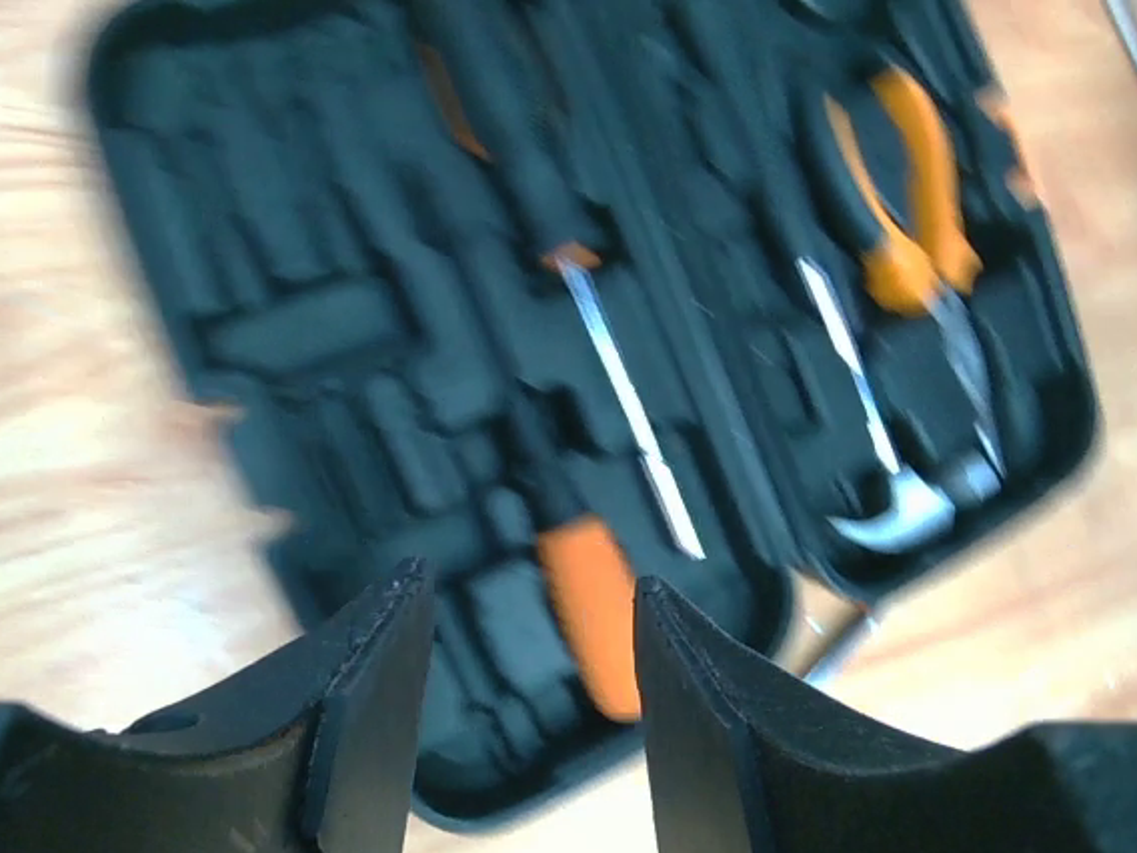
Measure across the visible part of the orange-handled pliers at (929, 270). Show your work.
Physical span ≈ 4.3 cm
Endpoints: (870, 291), (975, 254)
Span in pixels = √((975 − 870)² + (291 − 254)²) = 111 px
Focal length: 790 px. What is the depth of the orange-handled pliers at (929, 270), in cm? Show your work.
Distance from the camera = focal length × physical span ÷ span in pixels = 790 × 4.3 ÷ 111 = 30.6 cm
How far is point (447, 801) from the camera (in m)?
0.227
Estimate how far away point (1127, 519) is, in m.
0.344
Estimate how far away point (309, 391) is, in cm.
22.4
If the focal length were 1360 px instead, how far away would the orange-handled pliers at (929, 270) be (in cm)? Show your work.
Distance from the camera = focal length × physical span ÷ span in pixels = 1360 × 4.3 ÷ 111 = 52.7 cm
